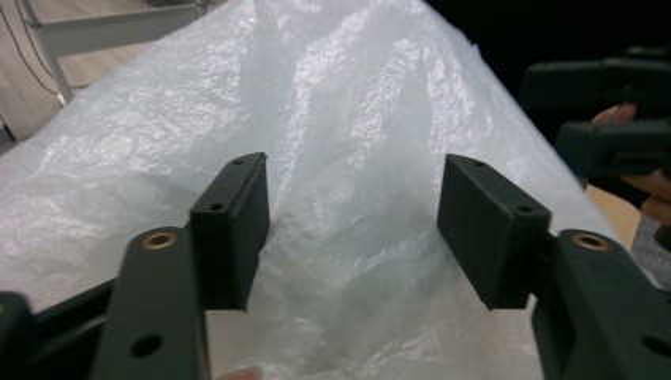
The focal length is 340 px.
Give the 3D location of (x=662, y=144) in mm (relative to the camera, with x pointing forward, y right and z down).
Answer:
(139, 133, -18)

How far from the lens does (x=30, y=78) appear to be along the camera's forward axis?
6.024ft

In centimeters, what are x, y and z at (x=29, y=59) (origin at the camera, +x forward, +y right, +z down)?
(200.6, -179.9, -76.8)

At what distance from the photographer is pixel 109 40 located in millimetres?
1597

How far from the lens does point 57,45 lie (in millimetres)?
1461

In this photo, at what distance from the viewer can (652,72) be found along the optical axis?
0.603 ft

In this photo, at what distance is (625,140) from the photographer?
0.138 m

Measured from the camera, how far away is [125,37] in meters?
1.638

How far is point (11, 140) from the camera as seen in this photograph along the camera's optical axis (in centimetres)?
141.1

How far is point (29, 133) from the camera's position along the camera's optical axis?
57.98 inches

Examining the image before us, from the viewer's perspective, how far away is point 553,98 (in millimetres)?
202

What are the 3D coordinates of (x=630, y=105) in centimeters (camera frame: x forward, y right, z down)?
(19.8, 17.2, -4.9)
